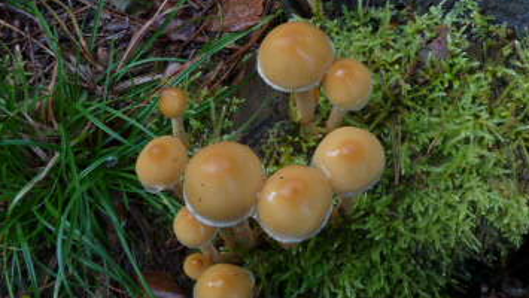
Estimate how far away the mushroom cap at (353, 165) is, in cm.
56.2
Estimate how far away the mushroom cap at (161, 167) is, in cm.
57.5
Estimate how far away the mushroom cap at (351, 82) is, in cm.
54.3
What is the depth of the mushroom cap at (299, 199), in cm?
50.0
